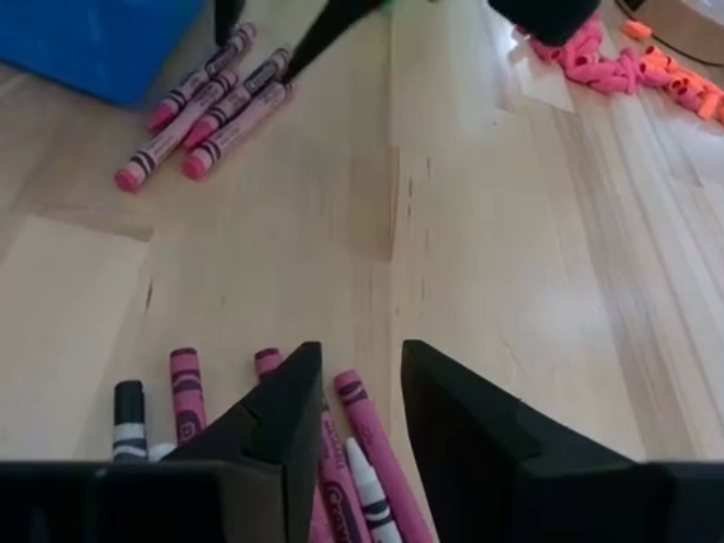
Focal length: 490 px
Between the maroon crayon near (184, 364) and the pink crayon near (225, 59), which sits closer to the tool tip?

The maroon crayon.

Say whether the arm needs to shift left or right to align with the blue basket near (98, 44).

Left.

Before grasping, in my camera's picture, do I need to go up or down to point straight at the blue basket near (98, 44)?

Up.

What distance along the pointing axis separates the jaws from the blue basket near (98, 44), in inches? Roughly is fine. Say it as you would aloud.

Four inches.

